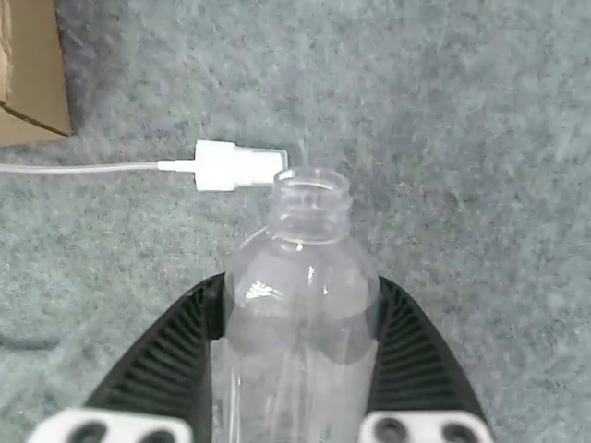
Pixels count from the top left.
Using depth, how far is the bench at x=480, y=111 from point x=110, y=312? Measure in inches. Roughly is fine. Write numbers in words.
Eight inches
Find the depth of the bench at x=480, y=111. Measure in inches. Roughly is fine. Write numbers in words.
Eight inches
Figure out whether point x=317, y=240 or point x=37, y=305 is nearer the camera.
Point x=317, y=240
the depth at point x=137, y=79? Measure in inches. Roughly is fine. Write numbers in words.
Eight inches
Let me know the depth of point x=199, y=211. Measure in inches. Roughly is fine. Write numbers in words.
Eight inches
What's the camera depth reading for point x=376, y=50? Measure in inches. Roughly is fine. Write numbers in words.
Eight inches
Along the viewing direction, how far away is point x=569, y=208? Measure in inches. Roughly is fine. Write numbers in words.
Eight inches
